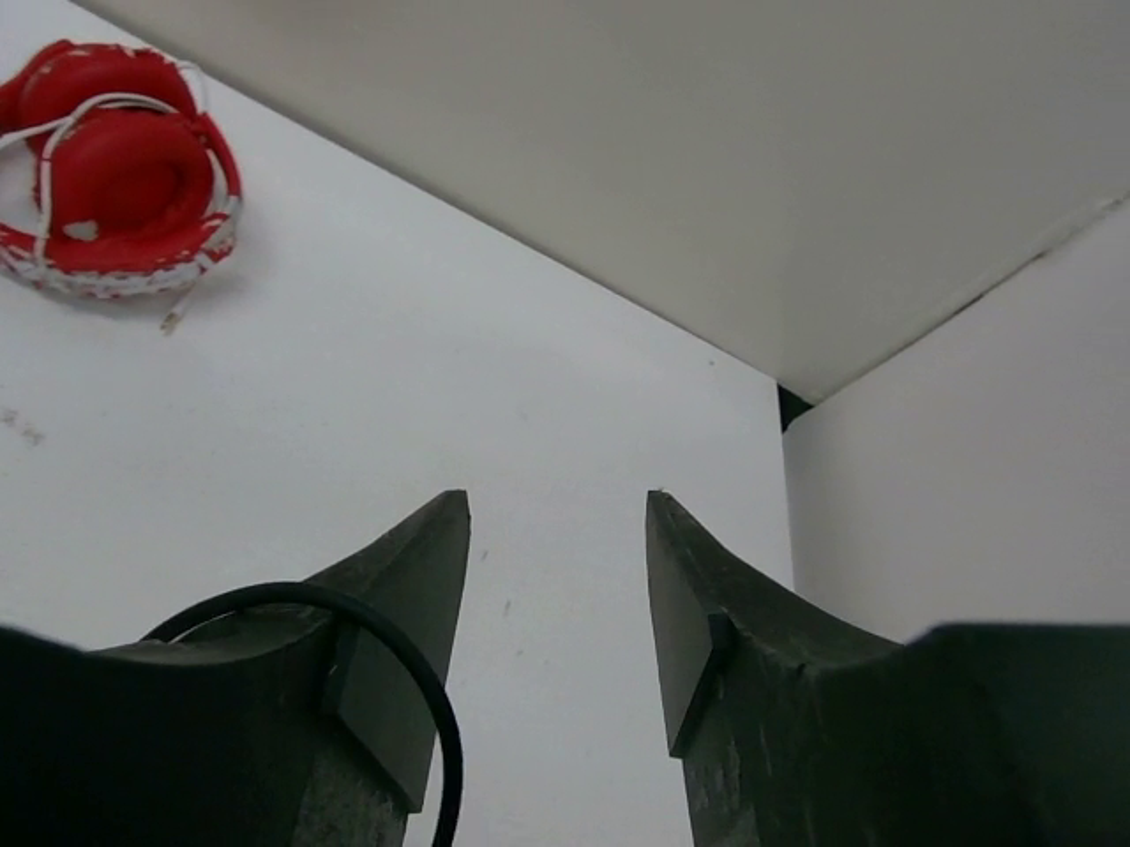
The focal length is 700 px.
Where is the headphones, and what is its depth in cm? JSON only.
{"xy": [138, 202], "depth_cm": 38.9}
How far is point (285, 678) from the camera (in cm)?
6.1
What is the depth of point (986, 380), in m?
0.570
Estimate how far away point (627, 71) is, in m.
0.481
